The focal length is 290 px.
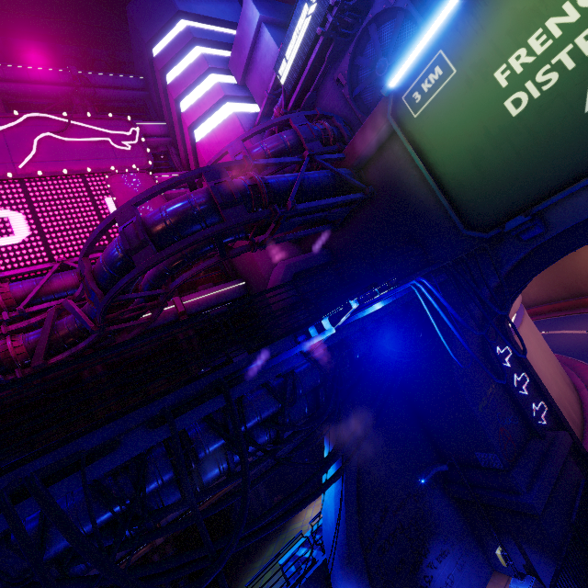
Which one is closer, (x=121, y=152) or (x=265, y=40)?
(x=265, y=40)

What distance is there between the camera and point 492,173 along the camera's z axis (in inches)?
323

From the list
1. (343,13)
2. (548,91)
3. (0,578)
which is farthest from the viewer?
(343,13)

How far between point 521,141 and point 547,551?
45.8 feet

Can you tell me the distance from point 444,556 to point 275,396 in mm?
11724

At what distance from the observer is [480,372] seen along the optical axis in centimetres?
1270

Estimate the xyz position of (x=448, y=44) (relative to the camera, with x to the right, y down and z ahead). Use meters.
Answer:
(4.25, -6.85, 8.07)

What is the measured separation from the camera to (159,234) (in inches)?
346

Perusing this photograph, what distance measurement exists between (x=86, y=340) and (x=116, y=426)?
29.5 ft

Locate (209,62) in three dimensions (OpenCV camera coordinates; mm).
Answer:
(-5664, -15399, 19594)

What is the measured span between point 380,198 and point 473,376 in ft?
27.6

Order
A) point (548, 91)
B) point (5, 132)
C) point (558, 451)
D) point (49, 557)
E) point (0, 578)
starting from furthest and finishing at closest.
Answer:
point (5, 132) → point (558, 451) → point (548, 91) → point (49, 557) → point (0, 578)

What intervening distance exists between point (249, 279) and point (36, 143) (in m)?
14.4

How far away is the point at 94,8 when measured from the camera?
1655 inches

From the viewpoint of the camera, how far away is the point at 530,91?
7.10m

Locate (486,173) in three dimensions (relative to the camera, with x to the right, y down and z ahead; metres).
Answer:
(5.44, -3.42, 8.31)

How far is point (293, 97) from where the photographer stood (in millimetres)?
15242

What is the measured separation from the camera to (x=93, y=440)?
4711mm

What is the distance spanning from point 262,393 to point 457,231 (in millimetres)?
8335

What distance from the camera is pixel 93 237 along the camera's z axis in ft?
30.6

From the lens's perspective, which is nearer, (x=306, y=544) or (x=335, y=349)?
(x=335, y=349)

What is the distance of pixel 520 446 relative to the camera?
474 inches

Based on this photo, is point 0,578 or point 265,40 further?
point 265,40
